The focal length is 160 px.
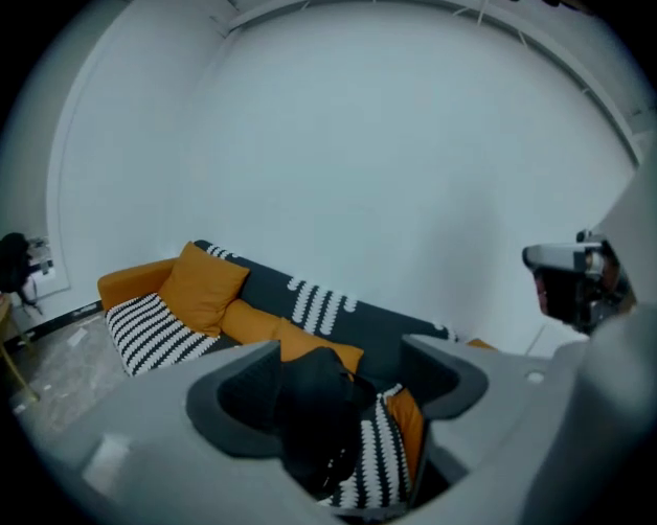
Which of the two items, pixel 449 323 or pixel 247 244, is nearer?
pixel 449 323

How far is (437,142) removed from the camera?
44.2 centimetres

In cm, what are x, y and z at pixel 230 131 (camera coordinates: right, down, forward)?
(-54.9, -72.8, 65.2)

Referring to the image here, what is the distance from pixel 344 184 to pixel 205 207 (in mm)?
817

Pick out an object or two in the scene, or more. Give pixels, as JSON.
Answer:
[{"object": "backpack", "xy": [310, 426]}]

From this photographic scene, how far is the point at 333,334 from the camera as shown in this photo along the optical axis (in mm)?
598

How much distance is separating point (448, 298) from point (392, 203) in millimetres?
443

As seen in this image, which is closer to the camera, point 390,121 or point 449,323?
point 390,121

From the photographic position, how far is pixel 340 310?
0.61m

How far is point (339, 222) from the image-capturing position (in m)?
0.61

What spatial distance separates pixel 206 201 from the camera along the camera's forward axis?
30.32 inches

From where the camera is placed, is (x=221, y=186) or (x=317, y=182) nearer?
(x=317, y=182)

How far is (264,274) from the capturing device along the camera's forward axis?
0.71 meters

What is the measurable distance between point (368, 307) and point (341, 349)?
0.646 ft

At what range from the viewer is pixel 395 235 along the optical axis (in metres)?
0.56

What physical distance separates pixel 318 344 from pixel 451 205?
727 mm

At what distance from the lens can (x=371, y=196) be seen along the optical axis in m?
0.56

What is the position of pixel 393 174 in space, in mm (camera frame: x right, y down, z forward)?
(241, -331, 517)
